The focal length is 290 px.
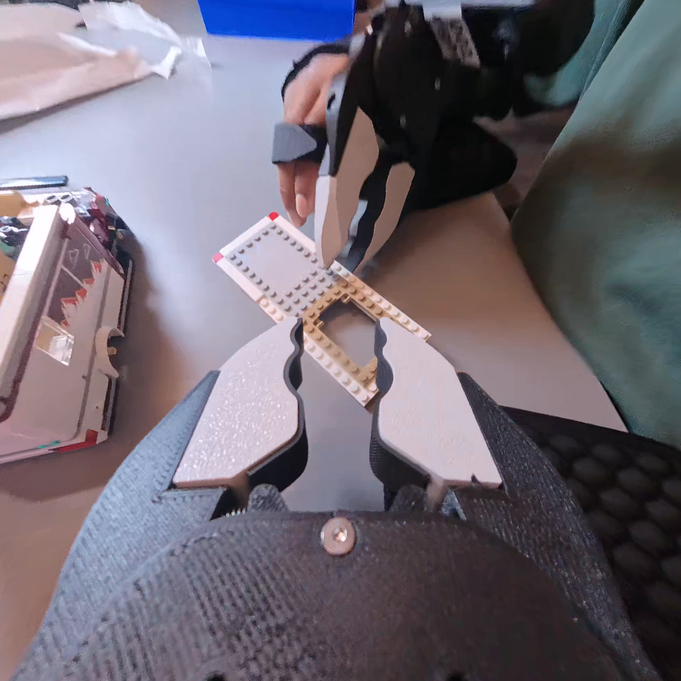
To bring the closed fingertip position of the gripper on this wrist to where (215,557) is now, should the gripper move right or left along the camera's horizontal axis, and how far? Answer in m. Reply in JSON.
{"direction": "left", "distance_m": 0.020}

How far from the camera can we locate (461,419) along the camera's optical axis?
7.7 centimetres

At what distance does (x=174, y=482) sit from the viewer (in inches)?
2.43

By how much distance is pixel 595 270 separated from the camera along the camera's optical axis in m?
0.196

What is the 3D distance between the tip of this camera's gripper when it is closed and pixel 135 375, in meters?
0.133

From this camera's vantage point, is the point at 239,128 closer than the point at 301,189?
No

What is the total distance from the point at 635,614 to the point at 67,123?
22.67 inches

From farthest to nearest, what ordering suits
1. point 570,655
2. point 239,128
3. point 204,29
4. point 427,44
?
point 204,29 > point 239,128 > point 427,44 > point 570,655

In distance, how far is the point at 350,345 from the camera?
19.6cm

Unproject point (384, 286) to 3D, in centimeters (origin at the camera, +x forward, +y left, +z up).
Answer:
(22.4, -3.4, 4.2)

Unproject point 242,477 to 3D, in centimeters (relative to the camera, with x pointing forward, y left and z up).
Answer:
(6.3, 2.2, -3.0)

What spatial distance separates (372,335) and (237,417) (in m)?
0.137

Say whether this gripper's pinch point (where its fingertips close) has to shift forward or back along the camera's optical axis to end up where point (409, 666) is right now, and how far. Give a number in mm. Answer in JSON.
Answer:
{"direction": "back", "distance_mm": 107}

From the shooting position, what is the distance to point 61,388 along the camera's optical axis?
0.130 metres

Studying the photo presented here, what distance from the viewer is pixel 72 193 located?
189 mm

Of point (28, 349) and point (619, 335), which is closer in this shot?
point (28, 349)

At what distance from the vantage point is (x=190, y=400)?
0.268 ft

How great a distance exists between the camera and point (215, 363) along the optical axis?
0.183m

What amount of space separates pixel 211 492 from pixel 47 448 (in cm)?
13.2

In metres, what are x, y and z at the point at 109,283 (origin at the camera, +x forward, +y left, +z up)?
(0.181, 0.146, 0.036)

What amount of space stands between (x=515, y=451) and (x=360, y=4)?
105.2 centimetres

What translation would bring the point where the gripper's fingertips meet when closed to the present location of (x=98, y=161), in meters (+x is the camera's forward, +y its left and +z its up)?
(0.136, 0.237, 0.167)

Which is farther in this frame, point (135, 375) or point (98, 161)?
point (98, 161)

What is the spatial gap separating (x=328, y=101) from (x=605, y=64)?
21.7 centimetres

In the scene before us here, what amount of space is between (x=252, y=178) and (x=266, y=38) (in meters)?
0.465

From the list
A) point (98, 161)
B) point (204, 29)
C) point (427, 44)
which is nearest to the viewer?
point (427, 44)

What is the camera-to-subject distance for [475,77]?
0.268 meters
